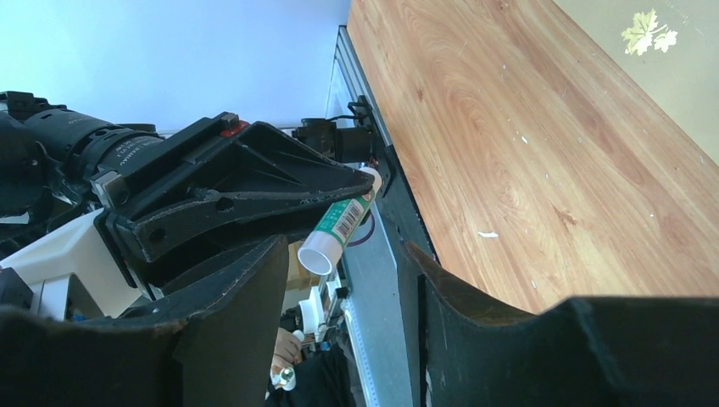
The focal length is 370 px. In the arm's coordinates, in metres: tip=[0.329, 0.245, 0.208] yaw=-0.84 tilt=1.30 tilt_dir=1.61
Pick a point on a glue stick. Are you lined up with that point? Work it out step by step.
Glue stick: pixel (320, 250)
Where the gripper would land if it went straight down: (661, 205)
Offset right in the image ~ -0.024 m
Offset up in the image ~ -0.010 m
Image right, in the arm's axes = (cos(yaw), sin(yaw)) = (cos(-0.84), sin(-0.84)) = (0.667, -0.745)
Image up, in the arm's axes = (-sin(yaw), cos(yaw)) = (0.745, 0.667)
Move = offset right * image right + offset up * image up = -0.024 * (0.667, -0.745) + (-0.010) * (0.745, 0.667) = (-0.023, 0.011) m
Goal = tip + move = (0.329, 0.245) + (-0.023, 0.011) = (0.306, 0.256) m
Length of the move = sqrt((-0.023)**2 + 0.011**2) = 0.025 m
Lined up (within 0.02 m)? 0.025 >= 0.02, so no
